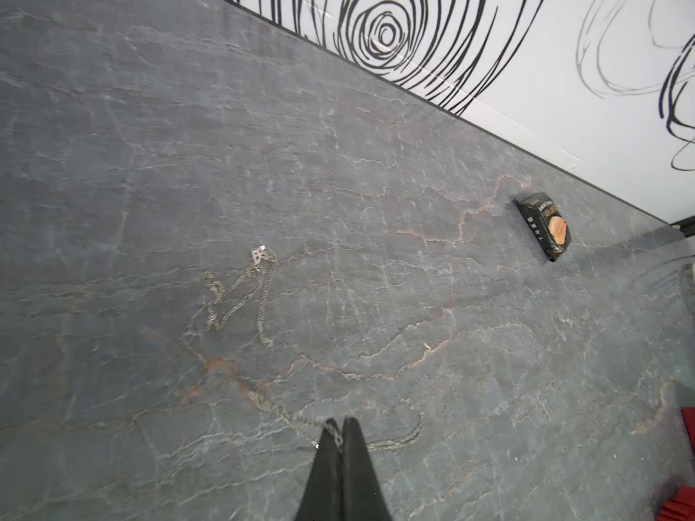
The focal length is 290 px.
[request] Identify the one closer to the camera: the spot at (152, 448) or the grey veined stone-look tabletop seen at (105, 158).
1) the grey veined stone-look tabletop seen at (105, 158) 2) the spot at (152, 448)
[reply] 2) the spot at (152, 448)
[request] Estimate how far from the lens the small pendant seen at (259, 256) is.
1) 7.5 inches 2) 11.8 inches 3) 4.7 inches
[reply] 1) 7.5 inches
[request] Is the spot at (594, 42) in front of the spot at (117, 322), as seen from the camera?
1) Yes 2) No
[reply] 2) No
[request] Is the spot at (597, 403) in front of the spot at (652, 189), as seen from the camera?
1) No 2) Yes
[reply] 2) Yes
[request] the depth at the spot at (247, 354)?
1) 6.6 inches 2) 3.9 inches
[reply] 1) 6.6 inches
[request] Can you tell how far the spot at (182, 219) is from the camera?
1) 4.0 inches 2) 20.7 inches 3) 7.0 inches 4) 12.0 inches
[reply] 3) 7.0 inches
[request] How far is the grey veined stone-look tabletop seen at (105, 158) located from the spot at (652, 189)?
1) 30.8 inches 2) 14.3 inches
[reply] 1) 30.8 inches
